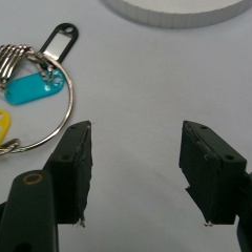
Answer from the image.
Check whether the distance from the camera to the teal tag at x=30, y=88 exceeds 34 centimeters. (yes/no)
no
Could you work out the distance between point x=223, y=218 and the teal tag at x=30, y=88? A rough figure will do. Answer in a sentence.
The distance of point x=223, y=218 from the teal tag at x=30, y=88 is about 16 centimeters.
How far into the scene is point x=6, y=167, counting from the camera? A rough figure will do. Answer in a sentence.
Point x=6, y=167 sits 16 centimeters from the camera.
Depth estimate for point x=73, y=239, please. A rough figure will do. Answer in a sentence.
Point x=73, y=239 is at a depth of 15 centimeters.
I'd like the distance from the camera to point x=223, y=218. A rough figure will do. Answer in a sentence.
The depth of point x=223, y=218 is 7 centimeters.
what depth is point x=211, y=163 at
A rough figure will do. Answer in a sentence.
From the look of it, point x=211, y=163 is 7 centimeters from the camera.
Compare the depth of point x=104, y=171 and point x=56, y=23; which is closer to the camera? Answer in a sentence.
Between point x=104, y=171 and point x=56, y=23, the lens is nearest to point x=104, y=171.
